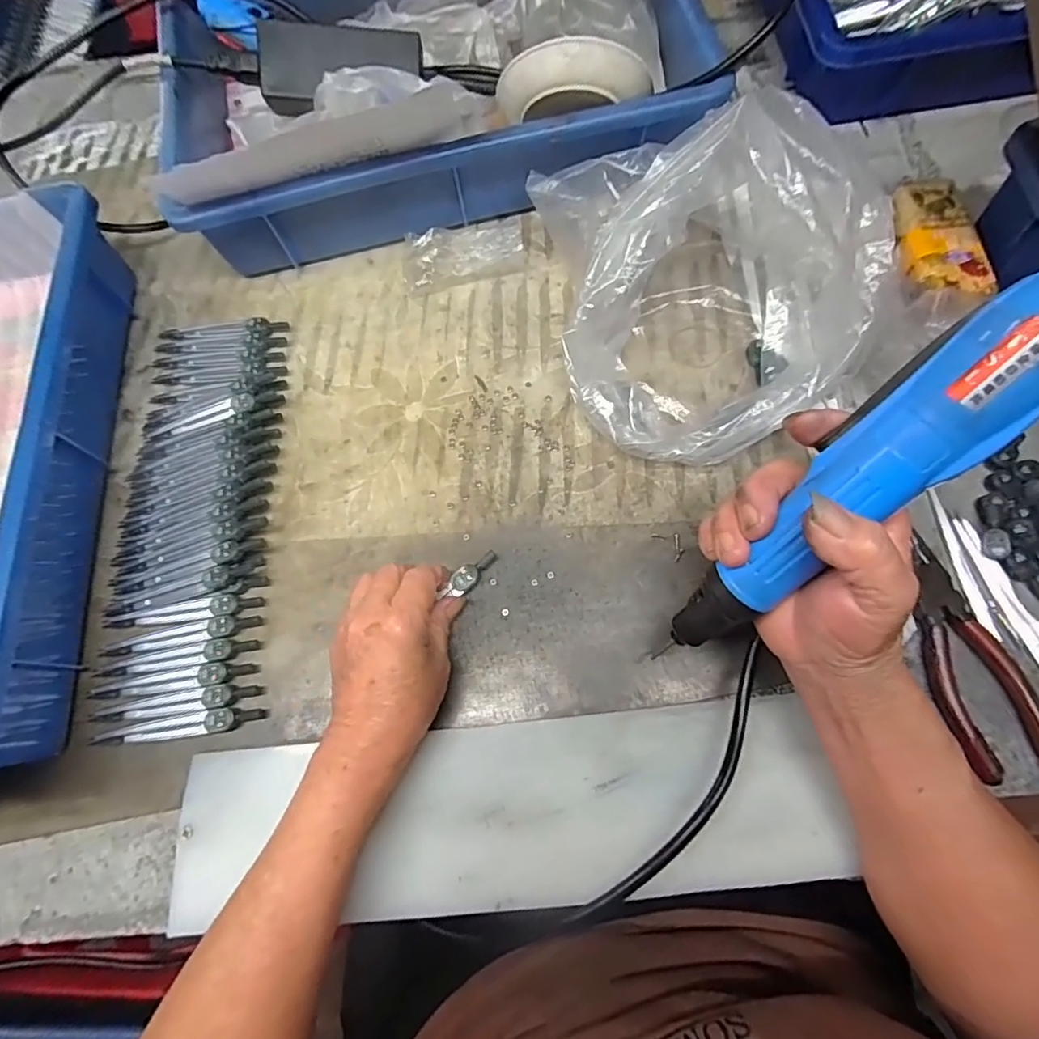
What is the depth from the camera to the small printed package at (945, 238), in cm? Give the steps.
Edge pixels: (917, 181), (965, 294)
Real size across the line of sight ~ 9.2 cm
Apparent size = sqrt((965 - 917)**2 + (294 - 181)**2) = 123 px
Focal length ~ 530 px
Distance = focal length * real size / apparent size = 530 * 9.2 / 123 = 39.6 cm
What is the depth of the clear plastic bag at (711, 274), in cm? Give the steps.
Edge pixels: (563, 349), (892, 215)
Real size across the line of sight ~ 24.3 cm
Apparent size = sqrt((892 - 563)**2 + (349 - 215)**2) = 355 px
Distance = focal length * real size / apparent size = 530 * 24.3 / 355 = 36.3 cm
